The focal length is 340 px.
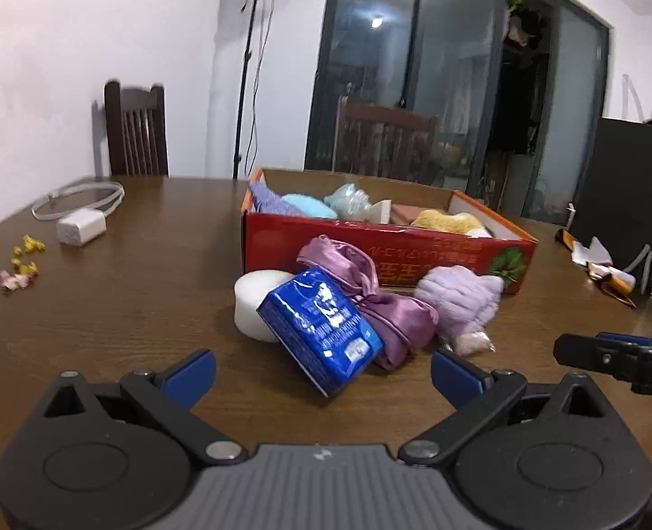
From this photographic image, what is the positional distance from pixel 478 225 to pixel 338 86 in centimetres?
181.3

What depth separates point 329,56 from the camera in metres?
1.755

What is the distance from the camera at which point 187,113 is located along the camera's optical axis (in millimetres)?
1403

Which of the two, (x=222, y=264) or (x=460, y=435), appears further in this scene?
(x=222, y=264)

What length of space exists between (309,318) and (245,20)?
1982 millimetres

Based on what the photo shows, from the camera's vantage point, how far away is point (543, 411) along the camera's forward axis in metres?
0.067

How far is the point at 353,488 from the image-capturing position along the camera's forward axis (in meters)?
0.049

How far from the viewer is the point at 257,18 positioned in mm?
1481

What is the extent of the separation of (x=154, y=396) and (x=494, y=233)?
0.448 meters

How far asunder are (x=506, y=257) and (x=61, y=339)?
43.5cm

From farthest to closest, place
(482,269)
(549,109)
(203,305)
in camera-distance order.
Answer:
(549,109) > (482,269) > (203,305)

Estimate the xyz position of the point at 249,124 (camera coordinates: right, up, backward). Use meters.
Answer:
(-0.434, 0.803, -1.788)

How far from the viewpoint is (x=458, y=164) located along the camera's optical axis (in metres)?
2.162

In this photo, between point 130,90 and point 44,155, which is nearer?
point 44,155

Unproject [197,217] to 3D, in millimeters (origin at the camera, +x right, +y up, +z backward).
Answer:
(-186, 70, -464)

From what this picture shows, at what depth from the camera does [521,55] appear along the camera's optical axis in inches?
92.48

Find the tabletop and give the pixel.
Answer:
(122, 292)

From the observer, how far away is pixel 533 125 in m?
2.650

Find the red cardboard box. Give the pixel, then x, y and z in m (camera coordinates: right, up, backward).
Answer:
[417, 261], at (0.089, 0.004, -0.325)
